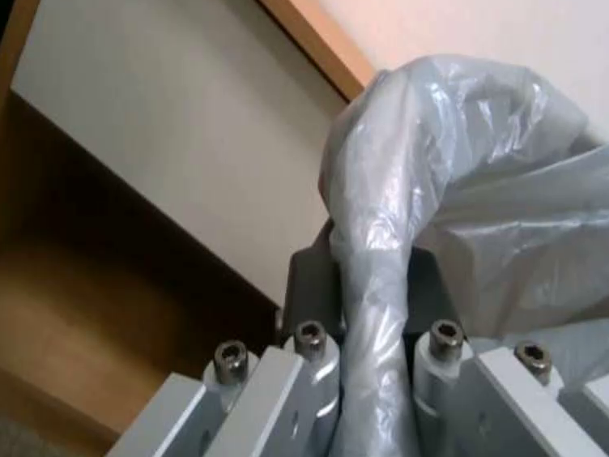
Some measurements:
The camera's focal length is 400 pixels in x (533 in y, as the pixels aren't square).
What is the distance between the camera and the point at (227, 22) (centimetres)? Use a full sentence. The camera sees the point at (227, 22) at a depth of 26cm.
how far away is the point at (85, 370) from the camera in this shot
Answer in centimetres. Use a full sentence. From the lens, the point at (85, 370) is about 44cm away.
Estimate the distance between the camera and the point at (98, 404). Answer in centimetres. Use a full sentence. The image puts the point at (98, 404) at a depth of 43cm.
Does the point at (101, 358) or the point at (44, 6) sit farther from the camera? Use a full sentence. As for the point at (101, 358) and the point at (44, 6), the farther away is the point at (101, 358).
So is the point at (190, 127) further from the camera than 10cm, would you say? Yep
